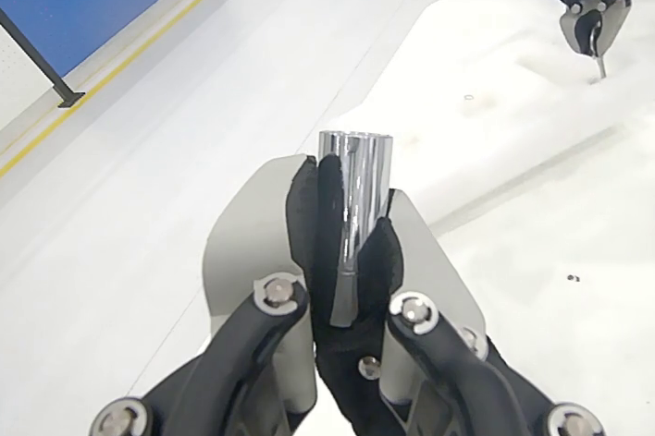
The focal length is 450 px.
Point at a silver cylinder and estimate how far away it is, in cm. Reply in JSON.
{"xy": [363, 155], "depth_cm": 11.1}
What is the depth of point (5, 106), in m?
2.44
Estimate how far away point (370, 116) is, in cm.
56.2
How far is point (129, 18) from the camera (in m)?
2.95
